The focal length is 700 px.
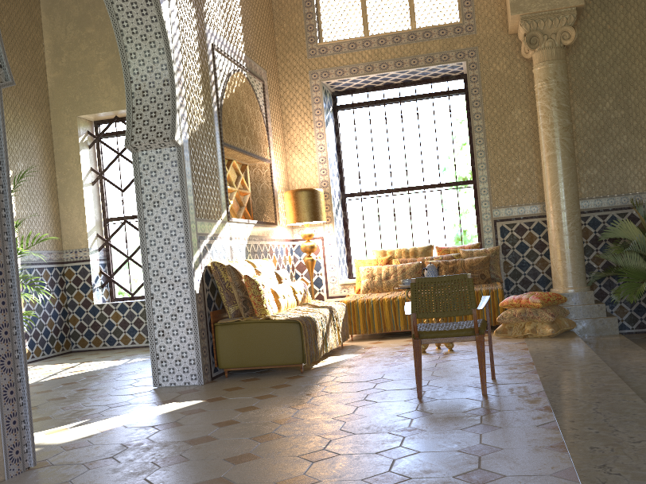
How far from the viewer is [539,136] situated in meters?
12.3

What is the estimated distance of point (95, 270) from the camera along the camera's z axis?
1520 centimetres

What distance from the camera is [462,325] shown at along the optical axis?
24.1 ft

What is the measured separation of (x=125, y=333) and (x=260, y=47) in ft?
21.3

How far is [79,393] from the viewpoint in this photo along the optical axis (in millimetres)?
9443

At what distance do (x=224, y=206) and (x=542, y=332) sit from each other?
16.8 ft

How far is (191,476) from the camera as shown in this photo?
5053 mm

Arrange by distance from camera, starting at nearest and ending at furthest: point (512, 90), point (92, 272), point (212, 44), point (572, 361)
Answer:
point (572, 361), point (212, 44), point (512, 90), point (92, 272)

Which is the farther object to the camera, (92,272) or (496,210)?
(92,272)

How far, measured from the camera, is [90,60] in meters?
15.1

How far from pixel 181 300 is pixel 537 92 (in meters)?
7.21

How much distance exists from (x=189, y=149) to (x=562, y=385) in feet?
18.3

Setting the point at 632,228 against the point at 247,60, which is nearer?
the point at 632,228

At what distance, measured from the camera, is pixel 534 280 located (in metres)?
13.0

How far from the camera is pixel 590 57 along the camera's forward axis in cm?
1276

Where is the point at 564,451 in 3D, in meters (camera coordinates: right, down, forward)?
(1.66, 1.44, 4.74)

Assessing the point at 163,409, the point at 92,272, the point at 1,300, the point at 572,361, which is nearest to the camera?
the point at 1,300

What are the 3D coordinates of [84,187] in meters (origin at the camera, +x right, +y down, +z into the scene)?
(-5.04, -1.16, 15.16)

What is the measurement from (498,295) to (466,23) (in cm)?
523

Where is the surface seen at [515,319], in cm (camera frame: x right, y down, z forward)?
(299, 120, 1078)

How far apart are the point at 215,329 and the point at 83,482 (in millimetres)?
4350

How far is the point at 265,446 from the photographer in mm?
5705

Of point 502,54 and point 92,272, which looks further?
point 92,272
